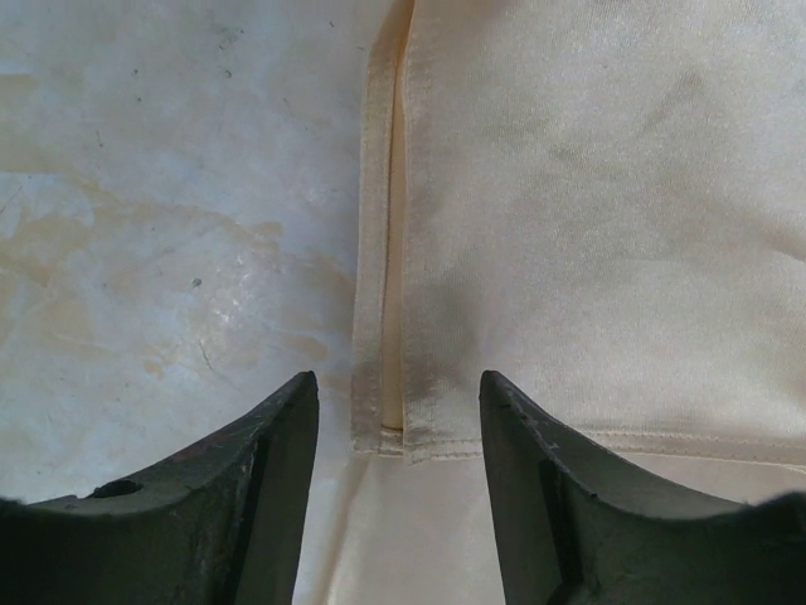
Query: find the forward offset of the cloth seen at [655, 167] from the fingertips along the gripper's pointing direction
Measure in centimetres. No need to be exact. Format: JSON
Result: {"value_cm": 5}
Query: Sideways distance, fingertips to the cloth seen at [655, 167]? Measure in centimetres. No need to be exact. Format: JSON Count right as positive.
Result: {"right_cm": 8}
